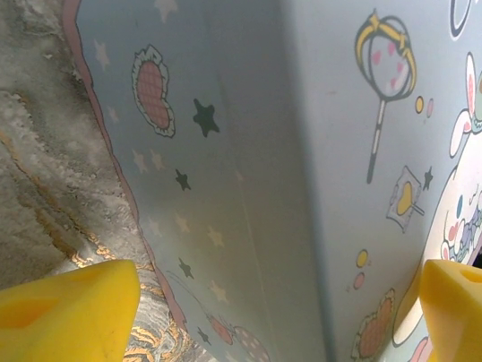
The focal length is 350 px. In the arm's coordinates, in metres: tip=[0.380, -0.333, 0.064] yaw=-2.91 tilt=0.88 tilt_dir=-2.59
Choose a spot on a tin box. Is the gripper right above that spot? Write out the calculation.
Tin box: at (279, 110)
Spot straight below the gripper: (278, 279)
Gap right in the picture ≈ -0.027 m
Gap up in the picture ≈ 0.048 m
Picture right, in the arm's axes = (cos(yaw), sin(yaw)) = (cos(-2.91), sin(-2.91)) = (-0.973, -0.230)
Picture up, in the arm's axes = (-sin(yaw), cos(yaw)) = (0.230, -0.973)
Move = gap right · picture right + gap up · picture up = -0.027 · (-0.973, -0.230) + 0.048 · (0.230, -0.973) = (0.037, -0.040) m
Target = tip + move = (0.380, -0.333) + (0.037, -0.040) = (0.417, -0.373) m
Length of the move = √(0.037² + (-0.040)²) = 0.054 m
Lined up (within 0.02 m)? 0.054 ≥ 0.02, so no
